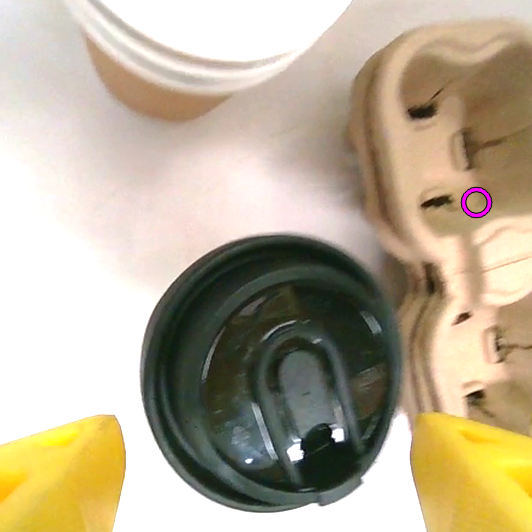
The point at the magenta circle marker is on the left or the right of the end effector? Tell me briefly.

It's right for the point at the magenta circle marker.

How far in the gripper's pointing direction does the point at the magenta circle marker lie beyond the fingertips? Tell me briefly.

The point at the magenta circle marker: 17.4 cm.

